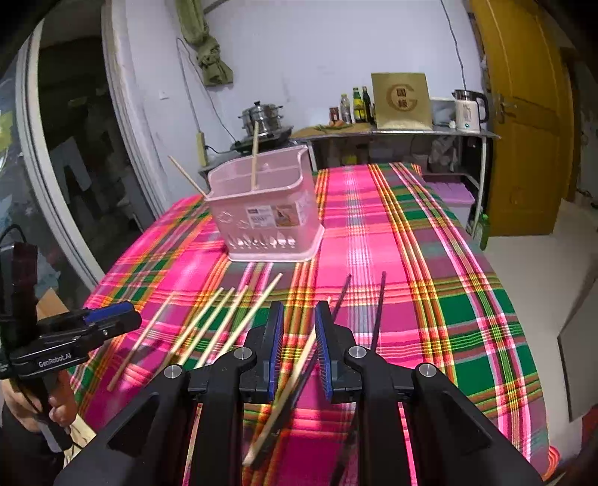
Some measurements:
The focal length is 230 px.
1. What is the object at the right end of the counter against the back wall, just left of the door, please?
A white and black kettle
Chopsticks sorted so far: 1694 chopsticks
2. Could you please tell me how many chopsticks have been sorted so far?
1694 chopsticks
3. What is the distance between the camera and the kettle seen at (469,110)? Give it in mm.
The z-distance from the camera to the kettle seen at (469,110) is 748 mm.
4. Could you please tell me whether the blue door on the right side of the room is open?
The door on the right is actually yellowish-brown, not blue.
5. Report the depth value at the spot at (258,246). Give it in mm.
The photo places the spot at (258,246) at a depth of 333 mm.
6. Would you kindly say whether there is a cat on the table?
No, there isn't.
